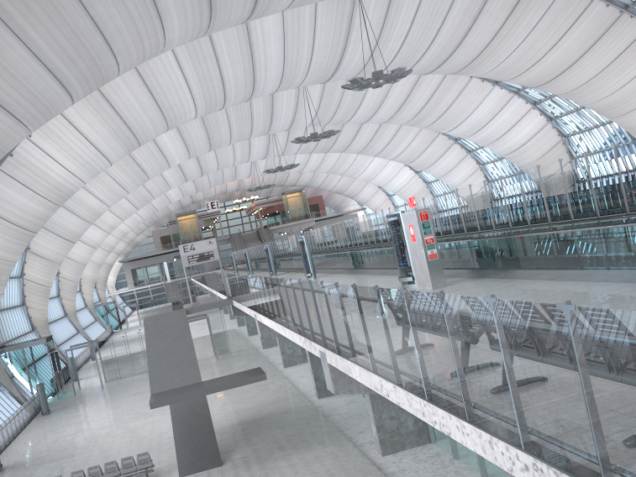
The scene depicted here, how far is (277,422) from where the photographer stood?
28.8 m

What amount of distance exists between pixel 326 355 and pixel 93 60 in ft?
63.1

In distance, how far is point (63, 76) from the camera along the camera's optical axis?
87.0 ft

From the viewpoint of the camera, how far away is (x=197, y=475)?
2405 cm

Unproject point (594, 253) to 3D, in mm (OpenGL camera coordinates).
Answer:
(4563, -243, -12254)

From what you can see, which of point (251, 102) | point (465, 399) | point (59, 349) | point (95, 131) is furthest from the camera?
point (251, 102)

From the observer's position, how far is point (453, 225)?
72.5 ft

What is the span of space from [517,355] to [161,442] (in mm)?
27276

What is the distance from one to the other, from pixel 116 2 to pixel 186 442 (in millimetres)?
15202

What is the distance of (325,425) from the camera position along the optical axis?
26793mm

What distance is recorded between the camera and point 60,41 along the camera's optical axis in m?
24.8

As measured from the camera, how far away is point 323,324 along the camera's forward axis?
1126 centimetres

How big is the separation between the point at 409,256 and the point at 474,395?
12546 mm

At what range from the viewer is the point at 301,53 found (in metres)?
44.5

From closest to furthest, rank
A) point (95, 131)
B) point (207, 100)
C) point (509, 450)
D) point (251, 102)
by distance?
point (509, 450) → point (95, 131) → point (207, 100) → point (251, 102)

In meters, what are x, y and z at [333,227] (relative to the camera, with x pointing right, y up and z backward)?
(0.81, 0.57, -37.71)

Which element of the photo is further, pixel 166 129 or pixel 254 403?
pixel 166 129

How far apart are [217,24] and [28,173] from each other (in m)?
16.5

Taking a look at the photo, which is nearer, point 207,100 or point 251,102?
point 207,100

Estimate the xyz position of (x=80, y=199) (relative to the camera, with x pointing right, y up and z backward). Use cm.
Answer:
(-1896, 312, -5964)

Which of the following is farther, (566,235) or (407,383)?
(566,235)

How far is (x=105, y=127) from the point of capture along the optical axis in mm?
42132

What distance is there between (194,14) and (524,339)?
26.0 metres
